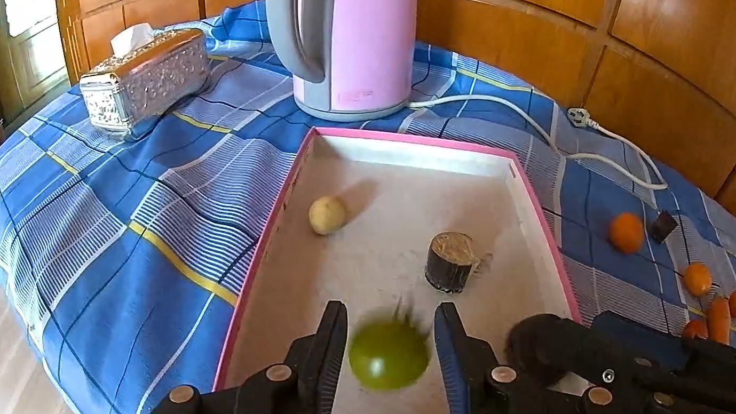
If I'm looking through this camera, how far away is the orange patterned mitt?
Orange patterned mitt not found.
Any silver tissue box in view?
Yes.
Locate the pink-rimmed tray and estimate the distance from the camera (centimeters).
(540, 224), 22 centimetres
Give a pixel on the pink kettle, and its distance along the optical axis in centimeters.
(352, 8), 26 centimetres
